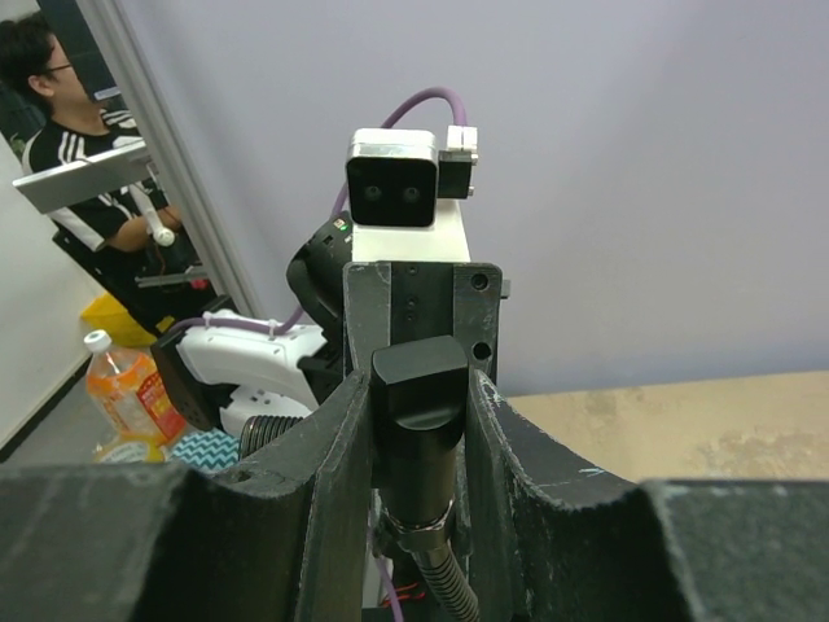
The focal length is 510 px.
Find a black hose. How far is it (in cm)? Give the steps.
Pixel: (438, 566)
Endpoints: (434, 593), (464, 577)
Size in the image = sqrt((464 - 434)**2 + (593 - 577)**2) = 34 px
Real size ~ 1.1 cm
Depth = focal length * real size / size in the image = 510 * 1.1 / 34 = 16.5 cm
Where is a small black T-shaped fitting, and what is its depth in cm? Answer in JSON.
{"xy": [419, 376], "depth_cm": 12.3}
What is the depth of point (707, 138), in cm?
56.2
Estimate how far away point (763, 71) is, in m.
0.520
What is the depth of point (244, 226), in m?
0.676
